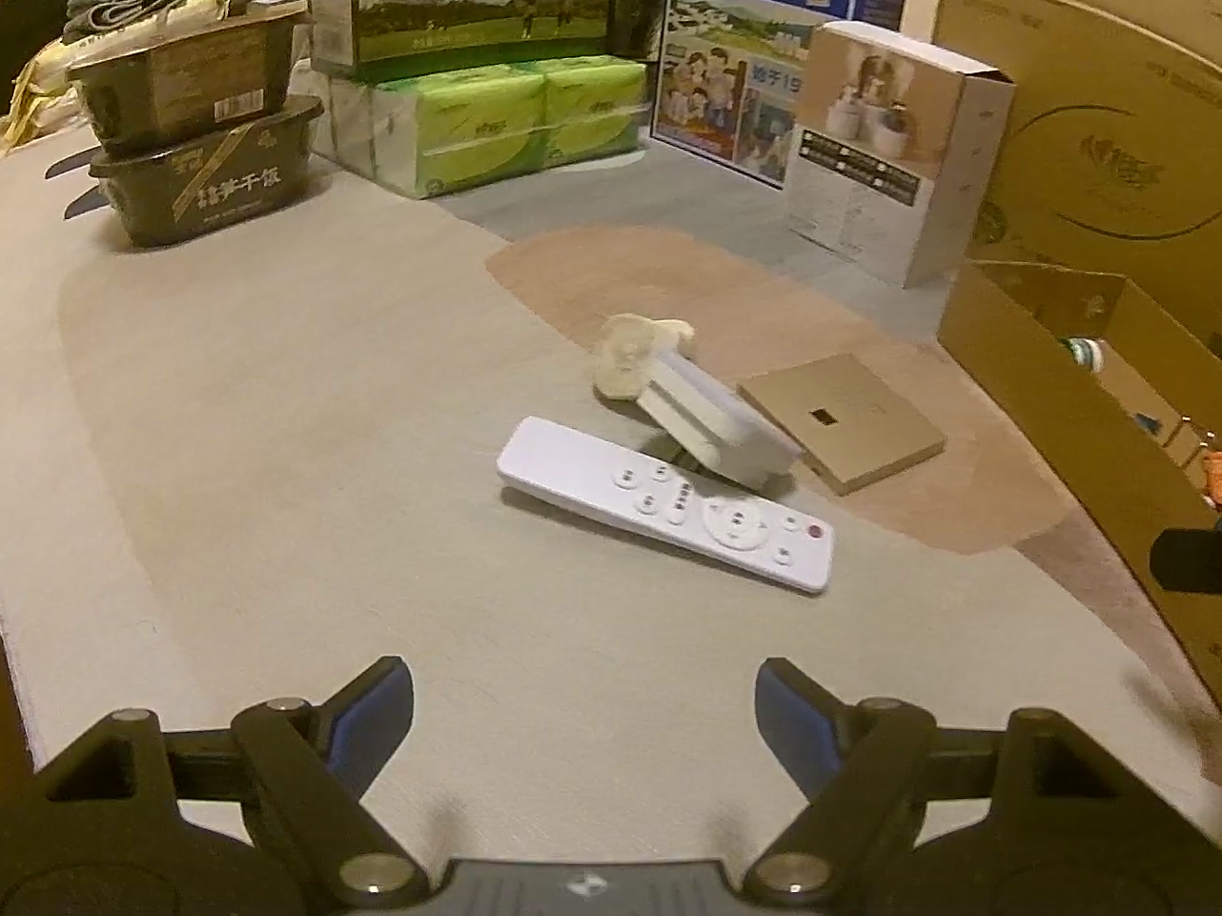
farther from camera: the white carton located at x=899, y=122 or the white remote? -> Looking at the white carton located at x=899, y=122 and the white remote, the one further back is the white carton.
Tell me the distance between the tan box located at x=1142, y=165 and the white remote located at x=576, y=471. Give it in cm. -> The white remote located at x=576, y=471 lies at a distance from the tan box located at x=1142, y=165 of about 52.2 cm.
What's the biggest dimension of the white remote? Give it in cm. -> Based on the photo, the length of the white remote is estimated at 14.7 cm.
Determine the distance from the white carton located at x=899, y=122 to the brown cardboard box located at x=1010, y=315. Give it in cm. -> As the crow flies, the white carton located at x=899, y=122 to the brown cardboard box located at x=1010, y=315 is 17.7 cm.
